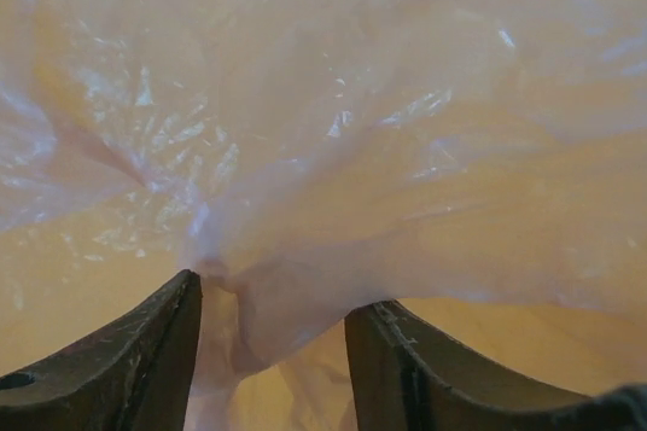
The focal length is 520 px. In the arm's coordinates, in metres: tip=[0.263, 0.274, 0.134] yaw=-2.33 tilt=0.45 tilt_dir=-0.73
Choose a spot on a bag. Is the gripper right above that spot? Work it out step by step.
Bag: pixel (280, 153)
Going straight down, the gripper lands at: (271, 274)
Offset right in the picture ≈ 0.002 m
Offset up in the picture ≈ 0.031 m
Picture right, in the arm's axes = (cos(yaw), sin(yaw)) = (cos(-2.33), sin(-2.33)) = (-0.688, -0.725)
Picture up, in the arm's axes = (-sin(yaw), cos(yaw)) = (0.725, -0.688)
Move = offset right × picture right + offset up × picture up = 0.002 × (-0.688, -0.725) + 0.031 × (0.725, -0.688) = (0.021, -0.023) m
Goal = tip + move = (0.263, 0.274) + (0.021, -0.023) = (0.284, 0.251) m
Length of the move = √(0.021² + (-0.023)²) = 0.031 m
Lined up (within 0.02 m)? 0.031 ≥ 0.02, so no
